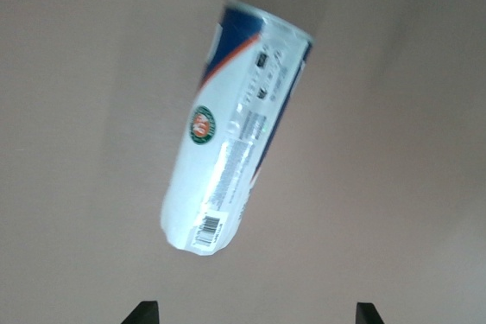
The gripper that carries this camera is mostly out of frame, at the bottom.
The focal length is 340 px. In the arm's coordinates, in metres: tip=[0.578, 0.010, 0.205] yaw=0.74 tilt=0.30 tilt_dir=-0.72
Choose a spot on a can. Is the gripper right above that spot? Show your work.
Can: at (233, 131)
Where the gripper would land: (261, 182)
Error right in the image ≈ -0.018 m
Error up in the image ≈ 0.069 m
Image right, in the arm's axes = (cos(yaw), sin(yaw)) = (cos(0.74), sin(0.74)) = (0.738, 0.674)
Image up, in the arm's axes = (-sin(yaw), cos(yaw)) = (-0.674, 0.738)
Move = error right × image right + error up × image up = -0.018 × (0.738, 0.674) + 0.069 × (-0.674, 0.738) = (-0.060, 0.039) m
Goal = tip + move = (0.578, 0.010) + (-0.060, 0.039) = (0.518, 0.049) m
Distance to move = √((-0.060)² + 0.039²) = 0.072 m
Lined up (within 0.02 m)? 0.072 ≥ 0.02, so no
